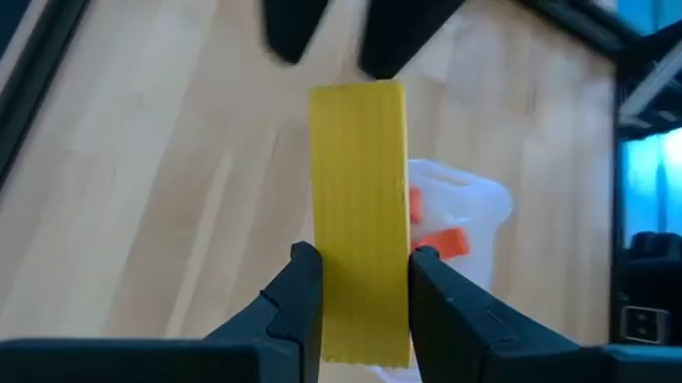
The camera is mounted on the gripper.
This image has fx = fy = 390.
I need the actual distance from the point at (610, 238) to the point at (275, 247), not the on-screen one.
A: 997 millimeters
B: 1921 millimeters
C: 518 millimeters
C: 518 millimeters

Say which is nearer to the lens: the point at (591, 190) or the point at (408, 273).
A: the point at (591, 190)
B: the point at (408, 273)
B: the point at (408, 273)

100 millimeters — is the point at (9, 190) closer than that to the camera?
A: No
B: Yes
A: No

Which one is farther, camera-wise: the point at (610, 238) or the point at (275, 247)?
A: the point at (610, 238)
B: the point at (275, 247)
A: the point at (610, 238)

So how far away from us is the point at (385, 291) in this picture?
A: 36 millimeters
B: 61 millimeters
C: 102 millimeters
D: 172 millimeters
C: 102 millimeters

depth from camera for the point at (34, 336)
A: 283 millimeters
B: 98 millimeters
C: 166 millimeters
A: 283 millimeters

Tell me how far it is between the point at (9, 190) and the point at (408, 273).
A: 585 millimeters
B: 338 millimeters
B: 338 millimeters

